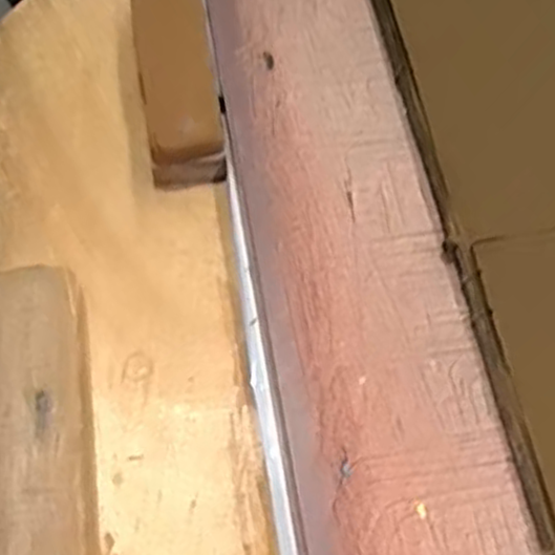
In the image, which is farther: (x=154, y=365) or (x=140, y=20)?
(x=140, y=20)

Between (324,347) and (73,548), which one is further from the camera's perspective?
(324,347)

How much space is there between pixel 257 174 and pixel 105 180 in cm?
9.6

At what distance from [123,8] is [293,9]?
4.40 inches

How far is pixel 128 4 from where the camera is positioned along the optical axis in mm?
521

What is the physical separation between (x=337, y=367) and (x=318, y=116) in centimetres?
15.2

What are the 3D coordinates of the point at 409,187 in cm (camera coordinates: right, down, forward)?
(7.0, -4.8, 43.5)

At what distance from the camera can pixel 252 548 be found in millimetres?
368

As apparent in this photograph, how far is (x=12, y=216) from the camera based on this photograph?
0.453m

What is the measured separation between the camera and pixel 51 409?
0.363m

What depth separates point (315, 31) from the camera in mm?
487

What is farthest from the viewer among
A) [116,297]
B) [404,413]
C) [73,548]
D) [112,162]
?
[112,162]

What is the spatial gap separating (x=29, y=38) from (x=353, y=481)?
34.8 cm

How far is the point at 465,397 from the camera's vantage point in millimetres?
379

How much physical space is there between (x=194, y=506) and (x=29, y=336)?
11.3 cm

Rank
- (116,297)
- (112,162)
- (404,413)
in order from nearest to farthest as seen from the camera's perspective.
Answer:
(404,413), (116,297), (112,162)

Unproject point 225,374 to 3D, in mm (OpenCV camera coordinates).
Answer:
(-27, 49, 407)

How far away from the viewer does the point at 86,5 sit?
54.0cm

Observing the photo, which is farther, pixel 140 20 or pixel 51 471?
pixel 140 20

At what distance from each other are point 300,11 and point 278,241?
16.5 centimetres

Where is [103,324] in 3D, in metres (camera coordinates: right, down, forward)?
(-0.091, 0.025, 0.415)

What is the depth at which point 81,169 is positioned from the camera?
0.473m

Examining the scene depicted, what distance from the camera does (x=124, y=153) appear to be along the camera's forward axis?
475mm
